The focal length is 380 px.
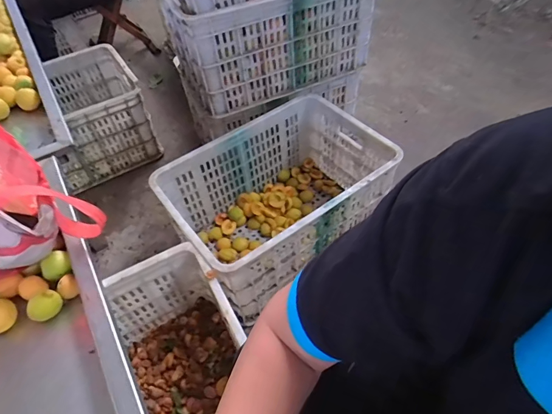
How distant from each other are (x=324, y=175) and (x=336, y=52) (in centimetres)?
36.1

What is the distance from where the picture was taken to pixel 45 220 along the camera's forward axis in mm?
498

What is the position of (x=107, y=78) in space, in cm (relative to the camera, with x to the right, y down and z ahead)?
(-60.4, -46.1, 135.1)

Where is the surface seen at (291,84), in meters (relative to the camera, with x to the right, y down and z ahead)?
(0.042, -0.333, 1.025)

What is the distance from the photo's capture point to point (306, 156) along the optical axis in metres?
1.182

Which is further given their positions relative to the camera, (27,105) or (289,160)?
(289,160)

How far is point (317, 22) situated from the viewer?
922 mm

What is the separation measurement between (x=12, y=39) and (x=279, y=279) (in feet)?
3.031

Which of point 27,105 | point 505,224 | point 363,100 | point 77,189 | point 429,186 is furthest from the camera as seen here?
point 363,100

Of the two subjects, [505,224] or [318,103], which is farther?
[318,103]

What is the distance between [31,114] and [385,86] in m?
1.202

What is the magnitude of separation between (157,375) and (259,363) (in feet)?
1.840

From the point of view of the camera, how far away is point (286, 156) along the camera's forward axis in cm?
115.2

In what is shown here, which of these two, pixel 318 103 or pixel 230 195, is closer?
pixel 318 103

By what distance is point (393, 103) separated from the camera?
4.367ft

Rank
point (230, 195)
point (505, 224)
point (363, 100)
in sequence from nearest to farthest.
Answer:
point (505, 224) → point (230, 195) → point (363, 100)

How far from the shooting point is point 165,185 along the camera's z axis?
93.0 centimetres

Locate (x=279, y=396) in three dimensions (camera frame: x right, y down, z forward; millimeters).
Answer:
(3, 174, 348)

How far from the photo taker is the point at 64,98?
1340mm

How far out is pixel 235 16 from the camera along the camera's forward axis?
0.848m

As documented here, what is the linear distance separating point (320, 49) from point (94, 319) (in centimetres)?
81.5

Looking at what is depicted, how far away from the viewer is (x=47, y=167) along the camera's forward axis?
0.665m

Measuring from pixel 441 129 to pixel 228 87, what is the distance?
0.753 metres
